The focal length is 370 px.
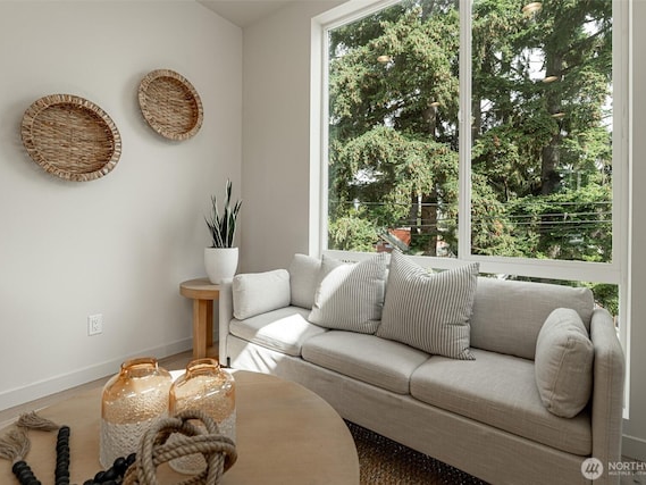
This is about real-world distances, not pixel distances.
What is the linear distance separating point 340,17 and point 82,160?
215cm

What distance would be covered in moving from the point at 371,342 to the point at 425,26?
7.00 feet

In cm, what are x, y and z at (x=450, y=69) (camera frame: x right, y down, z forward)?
(83, -113, 240)

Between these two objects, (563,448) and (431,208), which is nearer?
(563,448)

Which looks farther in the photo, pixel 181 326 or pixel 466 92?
pixel 181 326

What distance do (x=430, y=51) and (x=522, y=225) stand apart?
1316 mm

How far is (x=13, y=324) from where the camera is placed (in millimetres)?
2095

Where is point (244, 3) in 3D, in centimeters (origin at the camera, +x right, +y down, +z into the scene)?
(-64, -196, 300)

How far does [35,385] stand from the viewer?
7.17 feet

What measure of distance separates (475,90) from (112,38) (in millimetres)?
2421

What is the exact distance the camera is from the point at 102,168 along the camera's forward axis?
2.39 meters

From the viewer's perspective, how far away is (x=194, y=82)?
298cm

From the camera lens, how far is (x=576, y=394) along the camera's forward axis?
1.22m

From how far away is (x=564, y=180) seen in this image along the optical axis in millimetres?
2012

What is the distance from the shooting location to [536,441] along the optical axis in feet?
4.23

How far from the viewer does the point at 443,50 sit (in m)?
2.43

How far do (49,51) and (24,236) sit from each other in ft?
3.64

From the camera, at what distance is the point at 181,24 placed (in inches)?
113

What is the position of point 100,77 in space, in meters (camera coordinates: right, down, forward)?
(-1.47, -1.09, 2.42)

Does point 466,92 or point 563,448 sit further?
point 466,92

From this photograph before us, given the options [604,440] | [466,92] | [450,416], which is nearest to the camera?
[604,440]

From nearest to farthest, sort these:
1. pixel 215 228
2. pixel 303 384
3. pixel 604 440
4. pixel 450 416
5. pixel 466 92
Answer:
pixel 604 440, pixel 450 416, pixel 303 384, pixel 466 92, pixel 215 228

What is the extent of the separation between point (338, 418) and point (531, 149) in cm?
184
